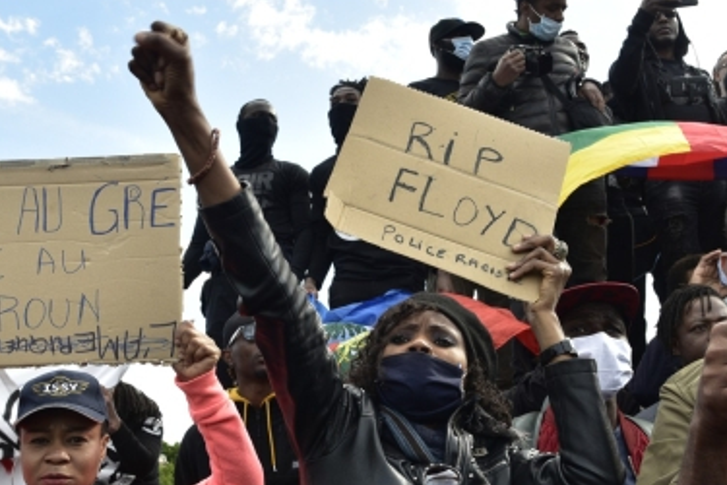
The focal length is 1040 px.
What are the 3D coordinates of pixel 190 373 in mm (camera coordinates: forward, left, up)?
(2839, 473, -359)

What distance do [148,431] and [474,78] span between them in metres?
2.96

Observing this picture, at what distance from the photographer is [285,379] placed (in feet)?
8.43

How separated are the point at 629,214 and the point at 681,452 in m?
5.05

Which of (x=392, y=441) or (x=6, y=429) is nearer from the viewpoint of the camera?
(x=392, y=441)

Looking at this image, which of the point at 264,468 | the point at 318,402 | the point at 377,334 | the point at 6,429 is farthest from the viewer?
the point at 6,429

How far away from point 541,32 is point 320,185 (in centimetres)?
190

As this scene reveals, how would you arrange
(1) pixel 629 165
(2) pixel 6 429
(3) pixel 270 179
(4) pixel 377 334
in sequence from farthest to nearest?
(3) pixel 270 179 → (1) pixel 629 165 → (2) pixel 6 429 → (4) pixel 377 334

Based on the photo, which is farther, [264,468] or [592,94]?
[592,94]

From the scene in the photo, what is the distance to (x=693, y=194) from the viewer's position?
680 centimetres

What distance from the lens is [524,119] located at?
6082mm

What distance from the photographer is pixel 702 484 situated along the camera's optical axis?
5.84 feet

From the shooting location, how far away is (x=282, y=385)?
8.48 feet

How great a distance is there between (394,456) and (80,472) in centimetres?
95

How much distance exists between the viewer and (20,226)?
3.16 m

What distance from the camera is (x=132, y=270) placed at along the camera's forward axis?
302 cm

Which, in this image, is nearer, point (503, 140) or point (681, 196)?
point (503, 140)

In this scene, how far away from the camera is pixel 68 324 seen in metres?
3.02

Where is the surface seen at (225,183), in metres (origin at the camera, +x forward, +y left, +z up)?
(2.45, 0.32, 0.14)

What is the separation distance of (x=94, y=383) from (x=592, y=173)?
3.27 meters

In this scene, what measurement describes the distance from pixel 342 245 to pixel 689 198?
2283 mm

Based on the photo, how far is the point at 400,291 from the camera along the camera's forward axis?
6.50 meters

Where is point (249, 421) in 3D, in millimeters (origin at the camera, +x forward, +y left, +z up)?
(3961, 438, -686)
